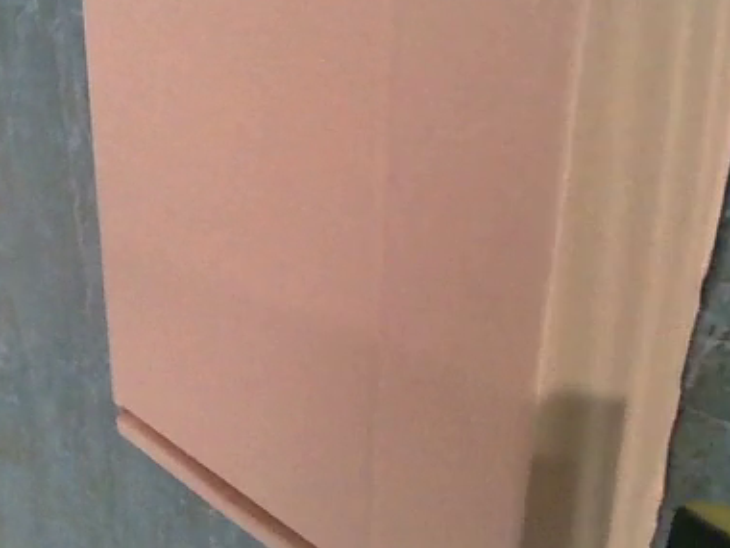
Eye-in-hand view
Please report the distance between the lens and the surface at column 60, row 448. Use cm. Roughly is fine. Reply in plain English.
The distance from the camera to the surface at column 60, row 448 is 32 centimetres.
How far apart are the surface at column 298, row 93 and the surface at column 373, row 458 in real space, point to point in cm? Roughly is fine. Reply in plain English.
As the crow flies, the surface at column 298, row 93 to the surface at column 373, row 458 is 5 centimetres.
Pick the nearer of the surface at column 104, row 547 and the surface at column 298, row 93. Reply in plain English.
From the camera's viewpoint, the closer of the surface at column 104, row 547 and the surface at column 298, row 93 is the surface at column 298, row 93.
the depth at the surface at column 373, row 458 in cm? Roughly is fine. Reply in plain English.
In this image, the depth of the surface at column 373, row 458 is roughly 11 centimetres.
Of the surface at column 18, row 279 and the surface at column 690, row 362, which sits deeper in the scene? Reply in plain English.
Seen from the camera, of the surface at column 18, row 279 and the surface at column 690, row 362 the further one is the surface at column 18, row 279.
Would you say the surface at column 340, row 322 sits under 6 centimetres away from the camera? (Y/N)
N
